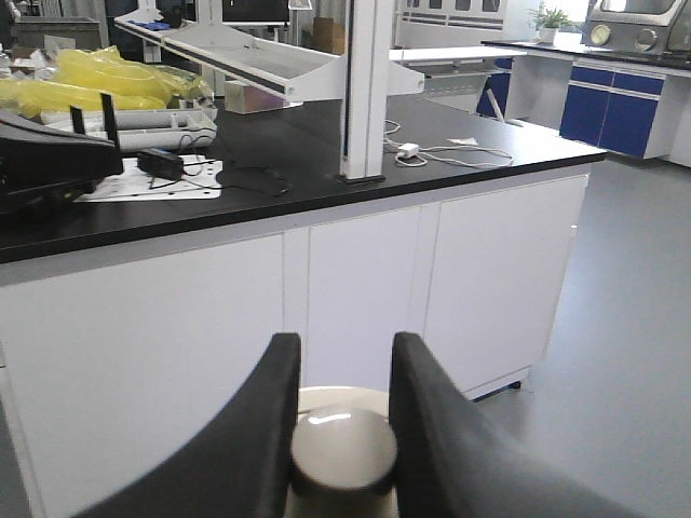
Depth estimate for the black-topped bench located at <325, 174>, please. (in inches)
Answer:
approx. 47.0 inches
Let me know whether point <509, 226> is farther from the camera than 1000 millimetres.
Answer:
yes
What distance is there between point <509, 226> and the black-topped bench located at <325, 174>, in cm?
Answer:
approx. 52.7 centimetres
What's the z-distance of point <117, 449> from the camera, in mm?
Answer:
approx. 1082 millimetres
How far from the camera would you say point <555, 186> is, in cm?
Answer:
approx. 142.9 centimetres
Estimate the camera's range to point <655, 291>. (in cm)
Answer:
approx. 236.6 centimetres
